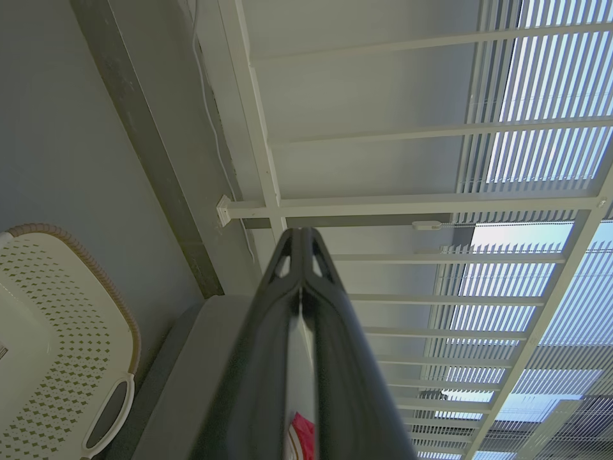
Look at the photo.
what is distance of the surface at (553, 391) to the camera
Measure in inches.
62.0 inches or so.

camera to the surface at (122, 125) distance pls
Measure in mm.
It's roughly 610 millimetres from the lens.

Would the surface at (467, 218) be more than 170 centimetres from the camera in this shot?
nope

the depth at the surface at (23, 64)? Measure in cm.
The surface at (23, 64) sits about 41.3 centimetres away.

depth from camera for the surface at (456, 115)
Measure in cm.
It's about 89.8 centimetres away.

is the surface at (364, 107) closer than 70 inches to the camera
yep

